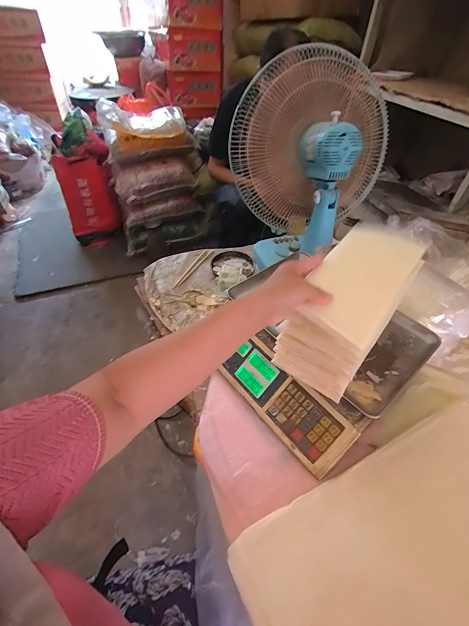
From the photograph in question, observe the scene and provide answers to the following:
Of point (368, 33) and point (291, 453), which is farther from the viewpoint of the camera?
point (368, 33)

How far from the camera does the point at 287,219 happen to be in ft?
2.90

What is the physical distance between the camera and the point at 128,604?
16.56 inches

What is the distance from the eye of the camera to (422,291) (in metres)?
0.60

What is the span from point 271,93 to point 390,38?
3.656ft

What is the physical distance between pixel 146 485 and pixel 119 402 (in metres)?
0.76

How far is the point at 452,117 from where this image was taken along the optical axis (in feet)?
3.19

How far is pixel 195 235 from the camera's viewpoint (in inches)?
71.50

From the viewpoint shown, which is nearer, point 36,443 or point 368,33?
point 36,443

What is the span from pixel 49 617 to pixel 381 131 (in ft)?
3.39

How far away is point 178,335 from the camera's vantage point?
1.159 ft

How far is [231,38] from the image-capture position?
1989 millimetres

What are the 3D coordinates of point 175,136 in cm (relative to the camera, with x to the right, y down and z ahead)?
(-29.5, -87.8, 148.1)

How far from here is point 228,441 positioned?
0.49 m

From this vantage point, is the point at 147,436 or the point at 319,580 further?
the point at 147,436

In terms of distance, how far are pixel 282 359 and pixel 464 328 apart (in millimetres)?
380

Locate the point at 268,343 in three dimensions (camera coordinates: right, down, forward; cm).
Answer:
(6.3, 5.7, 55.4)

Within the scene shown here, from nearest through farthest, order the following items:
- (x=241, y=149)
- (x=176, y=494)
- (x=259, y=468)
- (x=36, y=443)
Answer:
1. (x=36, y=443)
2. (x=259, y=468)
3. (x=241, y=149)
4. (x=176, y=494)

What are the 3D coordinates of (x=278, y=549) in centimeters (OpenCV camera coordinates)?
(5.5, 29.2, 36.8)

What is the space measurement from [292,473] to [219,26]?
2551mm

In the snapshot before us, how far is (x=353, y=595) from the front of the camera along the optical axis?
1.133 ft

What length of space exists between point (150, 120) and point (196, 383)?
1605 mm

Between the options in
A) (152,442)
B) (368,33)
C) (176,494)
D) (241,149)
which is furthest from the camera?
(368,33)
